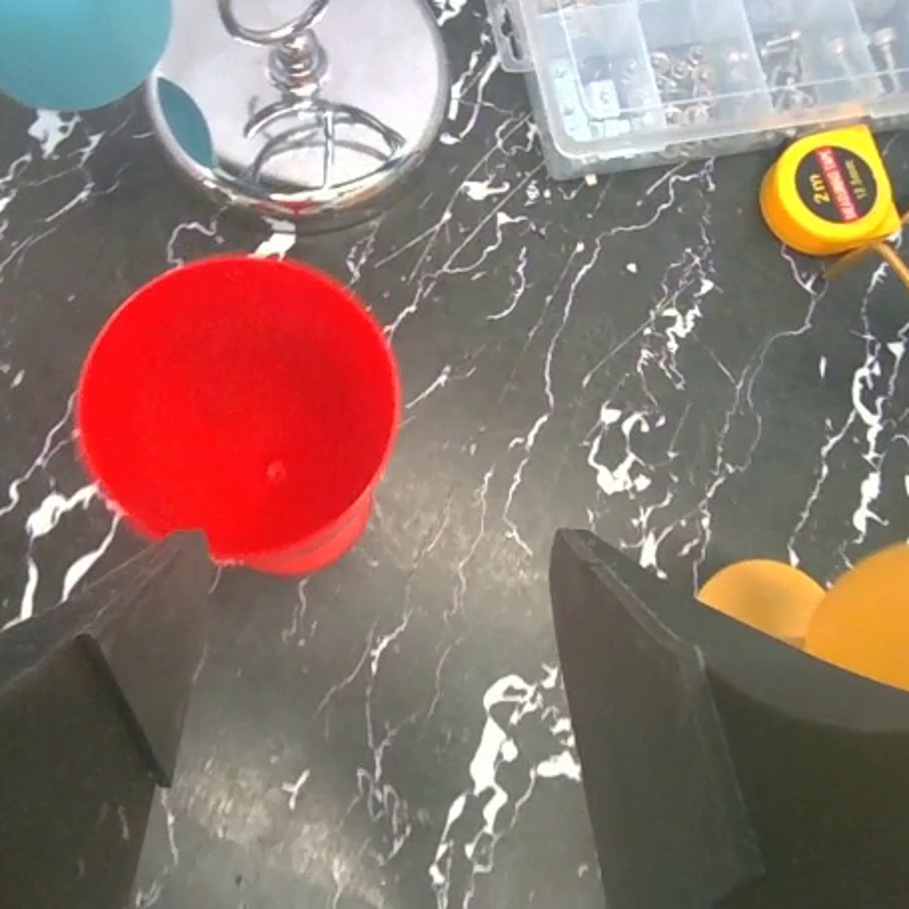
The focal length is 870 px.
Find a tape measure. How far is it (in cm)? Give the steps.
Pixel: (826, 194)
Endpoints: (764, 211), (885, 177)
Span in pixels = √((885 − 764)² + (211 − 177)²) = 126 px
Physical span ≈ 5.9 cm
Depth = focal length × physical span ÷ span in pixels = 870 × 5.9 ÷ 126 = 40.7 cm
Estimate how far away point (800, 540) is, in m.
0.40
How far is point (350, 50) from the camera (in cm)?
40.5
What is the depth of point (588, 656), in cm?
12.4
